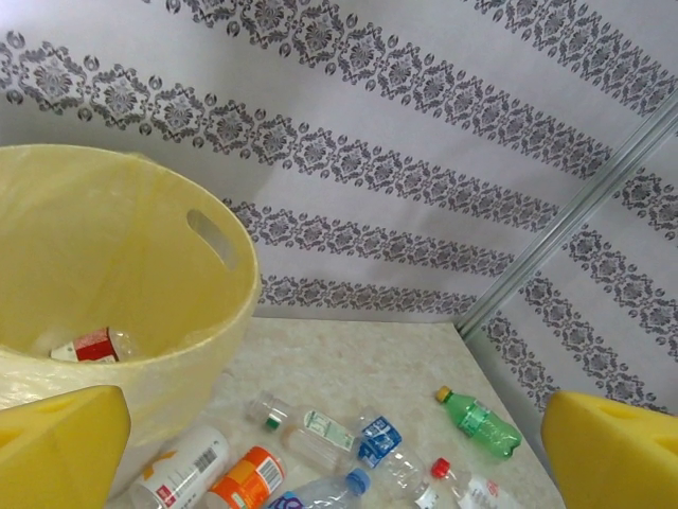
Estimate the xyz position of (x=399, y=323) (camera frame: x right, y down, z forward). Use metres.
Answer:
(0.153, 0.148, 0.940)

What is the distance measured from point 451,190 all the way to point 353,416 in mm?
413

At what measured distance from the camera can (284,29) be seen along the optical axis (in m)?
0.444

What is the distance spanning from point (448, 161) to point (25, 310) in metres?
0.604

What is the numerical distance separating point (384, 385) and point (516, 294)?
0.392m

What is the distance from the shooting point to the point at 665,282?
27.69 inches

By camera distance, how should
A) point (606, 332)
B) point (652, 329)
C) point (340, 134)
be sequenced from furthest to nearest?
point (606, 332) > point (652, 329) > point (340, 134)

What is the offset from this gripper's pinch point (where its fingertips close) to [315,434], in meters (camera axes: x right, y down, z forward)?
(-0.024, 0.209, 0.480)

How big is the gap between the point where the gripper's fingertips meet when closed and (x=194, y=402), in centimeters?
29.4

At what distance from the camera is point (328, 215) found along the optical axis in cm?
65.4

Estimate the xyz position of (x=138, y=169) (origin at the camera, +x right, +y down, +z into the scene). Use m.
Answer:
(-0.207, -0.095, 0.442)

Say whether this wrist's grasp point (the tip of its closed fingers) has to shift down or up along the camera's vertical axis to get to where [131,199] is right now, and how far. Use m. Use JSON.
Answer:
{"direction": "up", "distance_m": 0.099}

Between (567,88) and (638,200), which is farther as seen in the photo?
(638,200)

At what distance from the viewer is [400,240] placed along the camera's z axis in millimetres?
751

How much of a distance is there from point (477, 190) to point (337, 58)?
14.20 inches

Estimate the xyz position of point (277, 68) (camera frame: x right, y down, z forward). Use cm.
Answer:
(-6.2, -21.5, 47.1)

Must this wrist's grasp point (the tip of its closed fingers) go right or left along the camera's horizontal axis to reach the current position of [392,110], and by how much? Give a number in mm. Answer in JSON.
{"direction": "right", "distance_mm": 81}

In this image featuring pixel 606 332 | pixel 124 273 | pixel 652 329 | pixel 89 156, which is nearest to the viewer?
pixel 89 156

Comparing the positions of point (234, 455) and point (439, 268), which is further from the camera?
point (439, 268)

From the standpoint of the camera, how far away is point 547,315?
0.874 m

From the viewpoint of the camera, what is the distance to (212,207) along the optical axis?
1.479 feet

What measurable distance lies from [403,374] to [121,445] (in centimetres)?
77.5

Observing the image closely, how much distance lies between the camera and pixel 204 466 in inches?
18.52

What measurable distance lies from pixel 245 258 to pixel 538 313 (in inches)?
28.41

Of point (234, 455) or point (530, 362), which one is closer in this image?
point (234, 455)

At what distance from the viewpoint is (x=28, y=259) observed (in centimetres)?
44.3

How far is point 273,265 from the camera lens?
69.1cm
